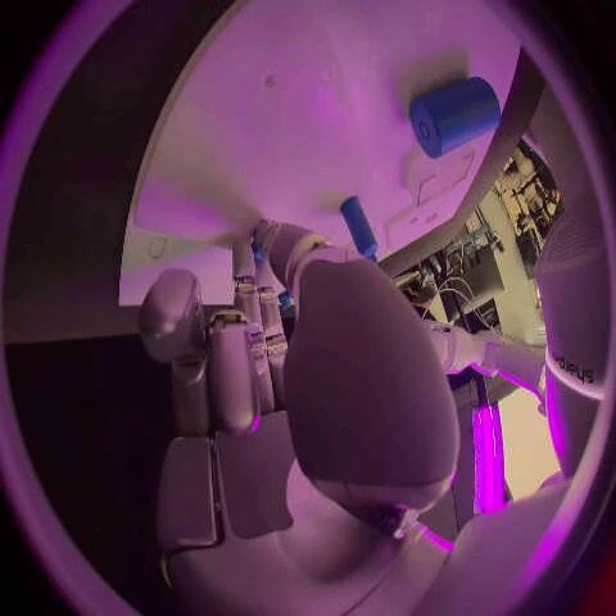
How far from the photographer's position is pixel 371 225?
0.19m

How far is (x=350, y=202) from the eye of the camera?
12.1 cm

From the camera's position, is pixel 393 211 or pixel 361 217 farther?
pixel 393 211

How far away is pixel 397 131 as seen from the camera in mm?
86

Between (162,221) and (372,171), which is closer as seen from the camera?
(162,221)

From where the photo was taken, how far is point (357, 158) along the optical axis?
4.01 inches

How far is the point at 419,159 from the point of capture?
10.6cm

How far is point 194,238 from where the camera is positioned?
106 mm

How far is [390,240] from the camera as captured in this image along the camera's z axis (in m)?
0.26

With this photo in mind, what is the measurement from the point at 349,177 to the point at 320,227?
53 mm

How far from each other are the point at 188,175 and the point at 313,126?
0.07 metres

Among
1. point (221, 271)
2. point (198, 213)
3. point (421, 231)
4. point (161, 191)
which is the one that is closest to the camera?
point (161, 191)

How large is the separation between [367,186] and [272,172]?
0.283ft

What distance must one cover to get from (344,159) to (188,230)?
114 mm

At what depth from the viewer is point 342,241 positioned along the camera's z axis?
8.12 inches

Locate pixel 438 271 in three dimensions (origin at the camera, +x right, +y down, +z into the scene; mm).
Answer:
(667, -142, 704)

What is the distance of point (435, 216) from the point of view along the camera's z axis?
0.22 m

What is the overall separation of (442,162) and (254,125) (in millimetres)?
145

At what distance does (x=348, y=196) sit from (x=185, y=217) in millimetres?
127

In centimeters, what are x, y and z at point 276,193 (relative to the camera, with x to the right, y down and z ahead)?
(-1.9, -6.2, 10.7)

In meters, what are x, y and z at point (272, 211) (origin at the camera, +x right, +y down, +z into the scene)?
(-0.024, -0.057, 0.120)

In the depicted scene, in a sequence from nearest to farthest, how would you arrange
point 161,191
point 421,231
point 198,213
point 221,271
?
point 161,191
point 198,213
point 221,271
point 421,231

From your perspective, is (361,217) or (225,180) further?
(361,217)
